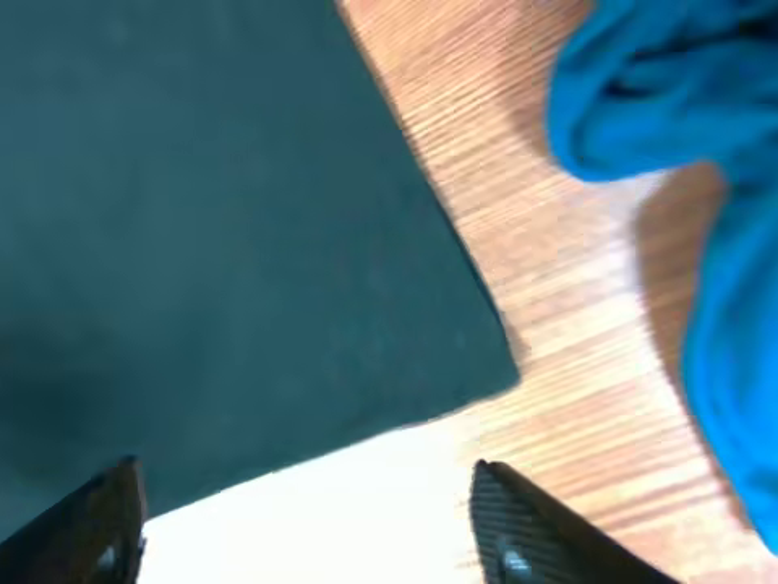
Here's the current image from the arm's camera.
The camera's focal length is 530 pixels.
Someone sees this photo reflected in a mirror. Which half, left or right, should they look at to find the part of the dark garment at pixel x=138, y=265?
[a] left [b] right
b

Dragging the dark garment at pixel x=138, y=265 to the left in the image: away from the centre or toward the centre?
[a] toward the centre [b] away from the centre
b

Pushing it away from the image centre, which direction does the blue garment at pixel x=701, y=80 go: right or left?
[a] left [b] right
b

